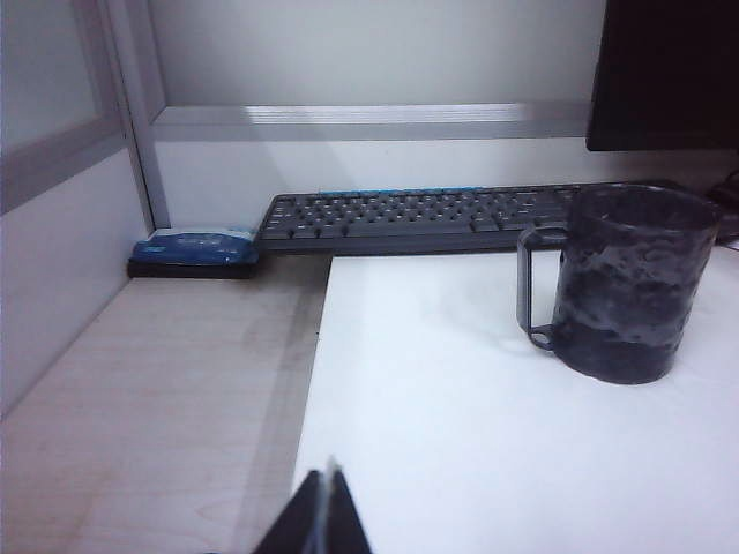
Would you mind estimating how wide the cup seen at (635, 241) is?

Approximately 9.8 centimetres

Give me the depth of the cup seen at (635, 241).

Approximately 26.8 centimetres

